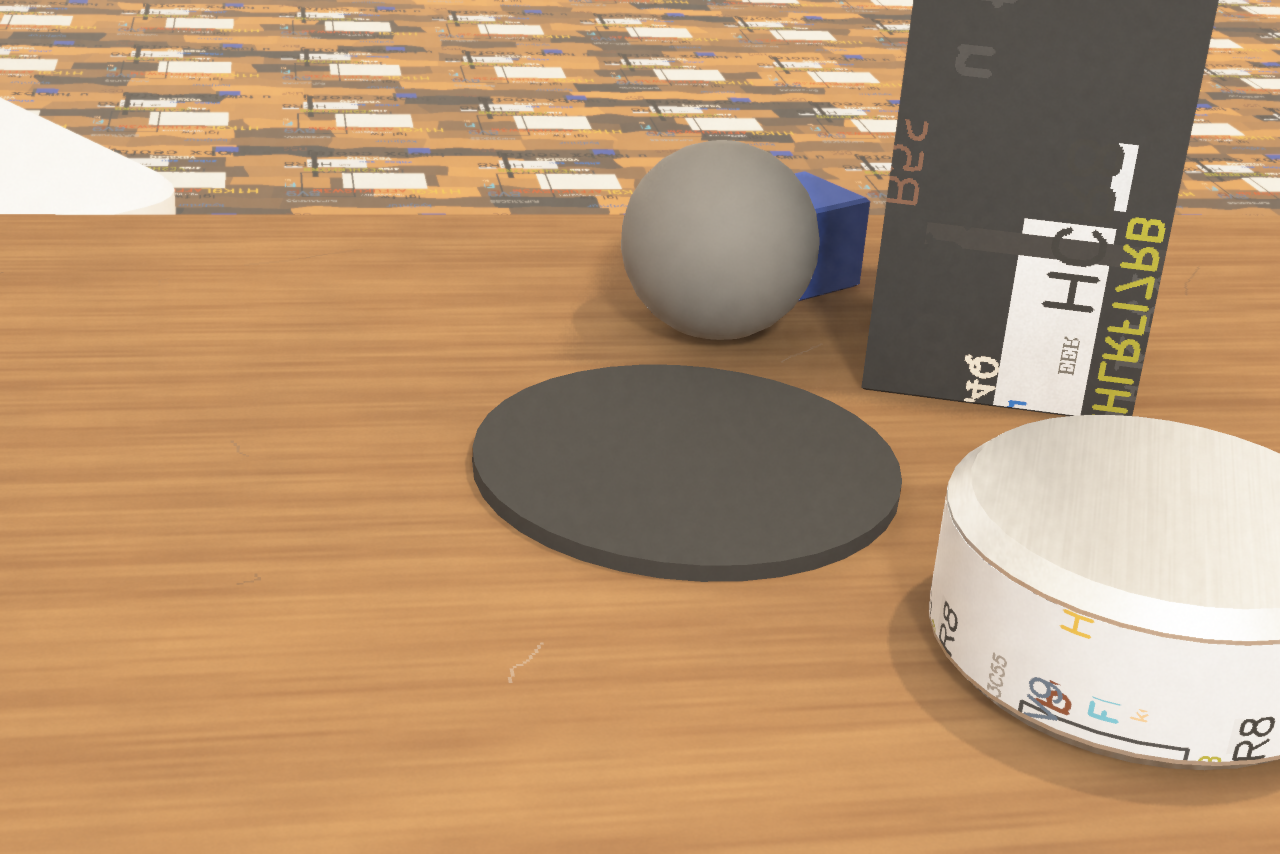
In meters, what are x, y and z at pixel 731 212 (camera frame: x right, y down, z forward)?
(0.023, -0.054, 0.469)

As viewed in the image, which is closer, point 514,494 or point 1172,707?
point 1172,707

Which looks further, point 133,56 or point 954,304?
point 133,56

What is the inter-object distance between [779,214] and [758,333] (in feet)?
0.149

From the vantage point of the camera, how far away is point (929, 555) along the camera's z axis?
40.6 centimetres

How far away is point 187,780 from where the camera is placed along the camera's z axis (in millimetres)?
319

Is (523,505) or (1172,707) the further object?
(523,505)

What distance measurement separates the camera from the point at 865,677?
1.185ft

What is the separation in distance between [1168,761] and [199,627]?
0.185 m

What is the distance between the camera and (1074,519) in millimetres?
351

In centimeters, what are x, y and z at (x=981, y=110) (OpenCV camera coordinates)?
(8.2, -7.6, 44.3)

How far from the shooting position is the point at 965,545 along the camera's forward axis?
0.351m

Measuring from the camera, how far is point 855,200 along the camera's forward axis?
0.529m

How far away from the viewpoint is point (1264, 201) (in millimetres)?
2887

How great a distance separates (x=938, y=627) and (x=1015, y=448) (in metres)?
0.041

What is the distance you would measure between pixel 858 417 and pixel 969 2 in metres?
0.102

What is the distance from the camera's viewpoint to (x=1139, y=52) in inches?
16.97
